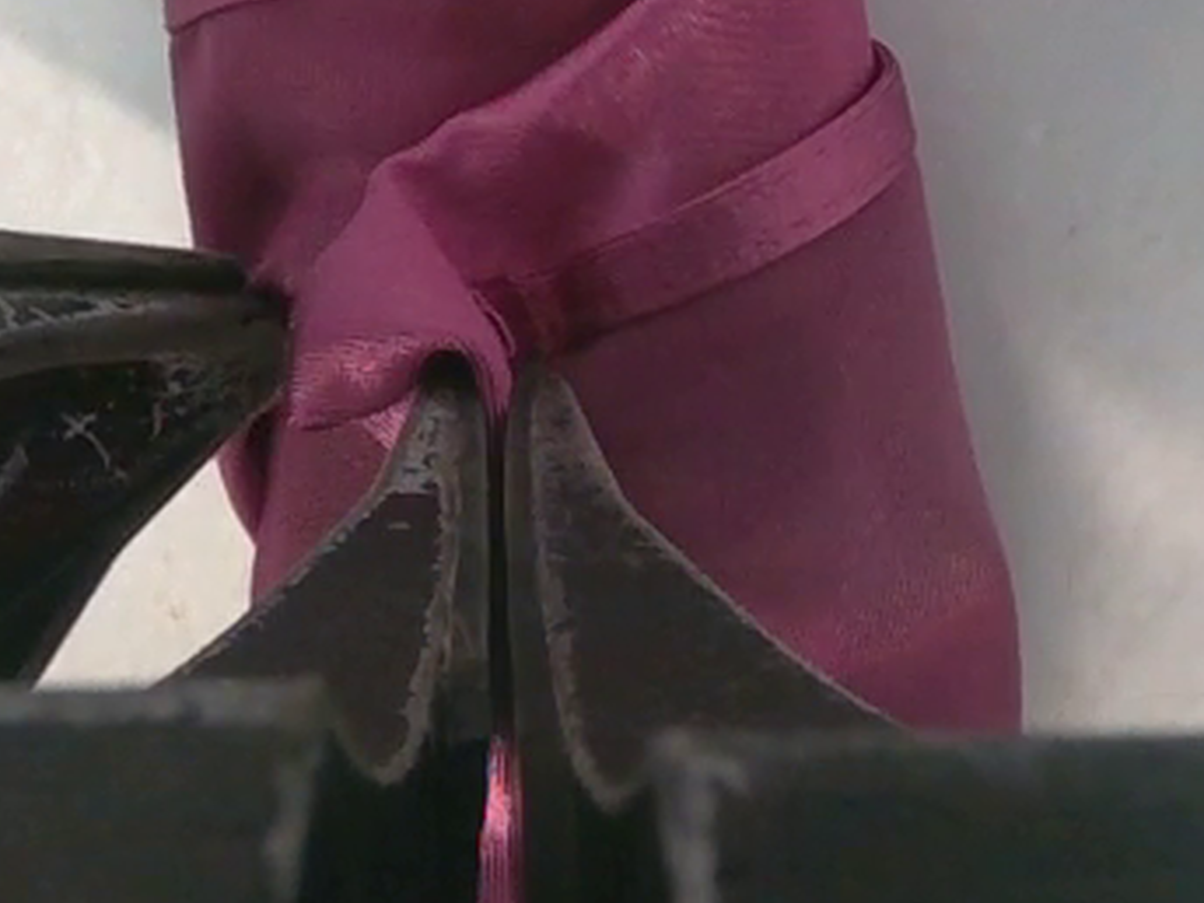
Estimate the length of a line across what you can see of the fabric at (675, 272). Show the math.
True size: about 6.0 cm
Opposite edges: (297, 325), (928, 238)
Apparent size = sqrt((928 - 297)^2 + (325 - 238)^2) = 637 px
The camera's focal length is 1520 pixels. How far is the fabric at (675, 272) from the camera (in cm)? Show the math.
Depth = focal length * true size / apparent size = 1520 * 6.0 / 637 = 14.3 cm
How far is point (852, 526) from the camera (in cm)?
14.6
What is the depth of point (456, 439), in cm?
12.4
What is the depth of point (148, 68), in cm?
19.3
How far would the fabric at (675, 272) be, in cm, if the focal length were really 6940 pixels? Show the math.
Depth = focal length * true size / apparent size = 6940 * 6.0 / 637 = 65.4 cm
